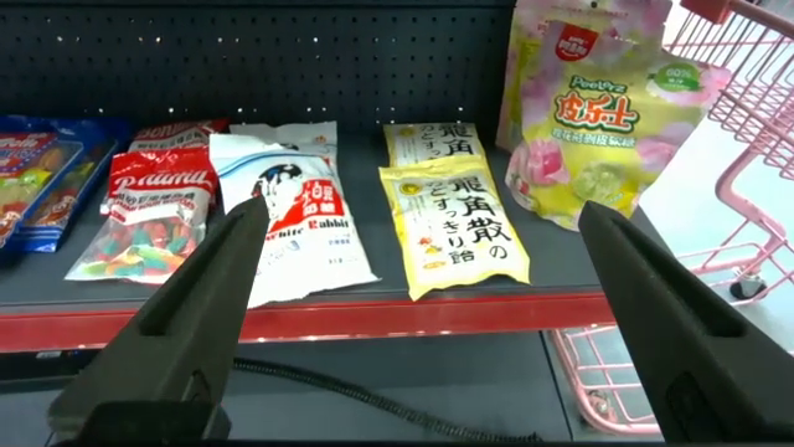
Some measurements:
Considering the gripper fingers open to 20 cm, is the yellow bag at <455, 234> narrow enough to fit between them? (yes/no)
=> Yes
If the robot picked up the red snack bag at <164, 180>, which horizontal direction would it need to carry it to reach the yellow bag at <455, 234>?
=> Right
